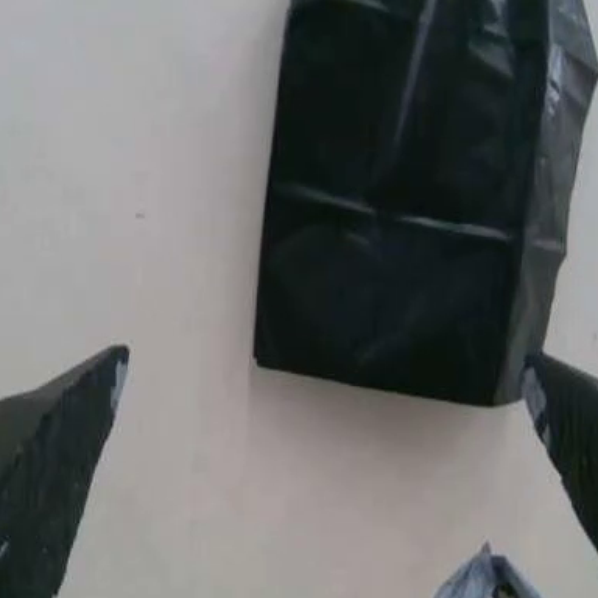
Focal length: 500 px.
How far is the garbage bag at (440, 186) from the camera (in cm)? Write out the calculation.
Actual span ≈ 28.2 cm
Edge pixels: (269, 168), (568, 200)
Span in the image = √((568 - 269)² + (200 - 168)²) = 301 px
Distance = focal length · actual span / span in the image = 500 · 28.2 / 301 = 46.8 cm
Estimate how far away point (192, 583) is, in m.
0.576
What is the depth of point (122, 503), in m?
0.532
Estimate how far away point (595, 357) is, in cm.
57.9
